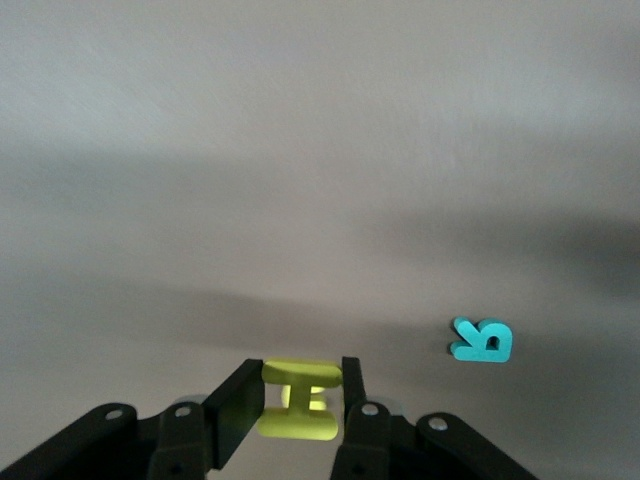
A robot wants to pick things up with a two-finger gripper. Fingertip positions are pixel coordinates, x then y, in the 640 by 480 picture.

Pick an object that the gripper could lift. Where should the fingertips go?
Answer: [[473, 371], [483, 299]]

